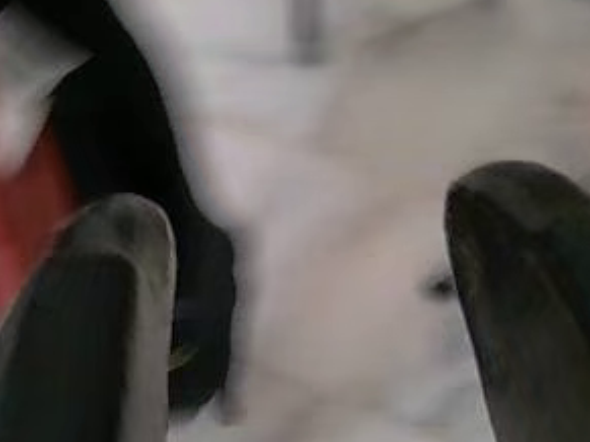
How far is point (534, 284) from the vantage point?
0.247 feet

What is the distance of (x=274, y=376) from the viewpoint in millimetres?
914

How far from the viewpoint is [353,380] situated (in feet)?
2.991

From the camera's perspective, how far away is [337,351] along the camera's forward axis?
92.5 centimetres

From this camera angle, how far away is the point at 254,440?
884mm

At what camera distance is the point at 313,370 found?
91.6 centimetres

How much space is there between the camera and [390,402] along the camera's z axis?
901 mm

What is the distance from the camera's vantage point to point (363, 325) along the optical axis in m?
0.937
